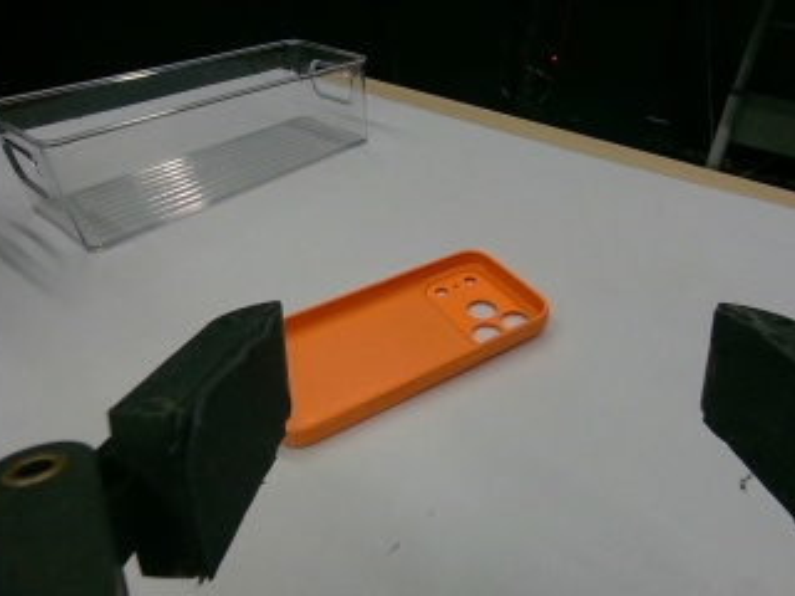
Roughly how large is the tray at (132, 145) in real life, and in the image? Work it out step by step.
Actual size ≈ 25.5 cm
Edges: (20, 179), (364, 109)
Apparent size = sqrt((364 - 20)^2 + (179 - 109)^2) = 351 px
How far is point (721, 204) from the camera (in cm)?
41.0
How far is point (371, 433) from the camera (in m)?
0.235
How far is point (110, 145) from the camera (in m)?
0.320
